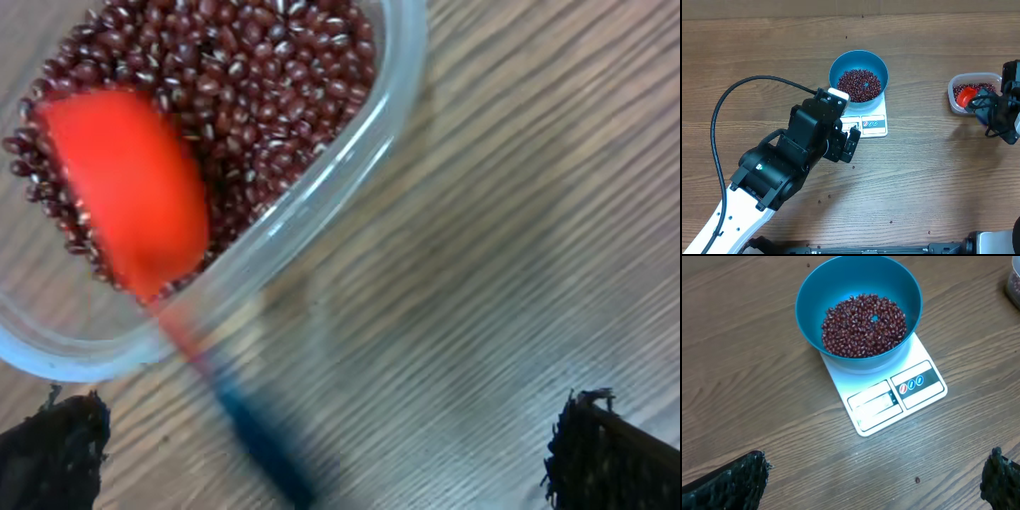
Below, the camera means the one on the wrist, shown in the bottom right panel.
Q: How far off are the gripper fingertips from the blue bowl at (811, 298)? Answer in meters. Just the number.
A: 0.297
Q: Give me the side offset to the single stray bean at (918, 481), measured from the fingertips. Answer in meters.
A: right: 0.057
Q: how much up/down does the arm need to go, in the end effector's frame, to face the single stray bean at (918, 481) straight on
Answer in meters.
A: down: 0.195
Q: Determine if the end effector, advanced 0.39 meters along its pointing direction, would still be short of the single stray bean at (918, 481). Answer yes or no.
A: No.
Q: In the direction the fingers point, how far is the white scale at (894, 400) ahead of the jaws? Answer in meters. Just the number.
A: 0.228
